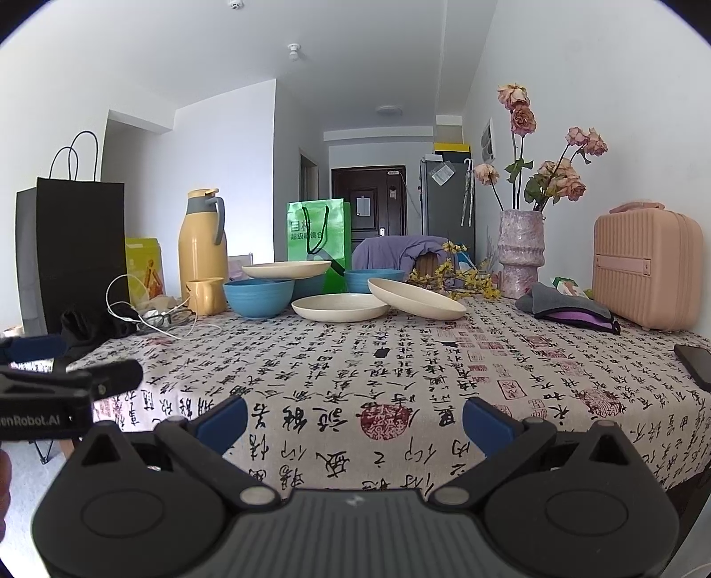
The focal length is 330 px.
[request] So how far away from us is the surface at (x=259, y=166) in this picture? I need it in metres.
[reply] 2.98
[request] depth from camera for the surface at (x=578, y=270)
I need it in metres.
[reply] 1.08
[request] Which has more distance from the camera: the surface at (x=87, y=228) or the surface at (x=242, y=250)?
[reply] surface at (x=242, y=250)
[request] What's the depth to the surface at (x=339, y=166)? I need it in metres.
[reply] 4.99
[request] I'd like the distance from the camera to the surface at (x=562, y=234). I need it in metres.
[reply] 1.21
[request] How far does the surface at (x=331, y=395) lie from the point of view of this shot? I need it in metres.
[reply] 0.31
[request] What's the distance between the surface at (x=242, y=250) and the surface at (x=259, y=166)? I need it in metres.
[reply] 0.89
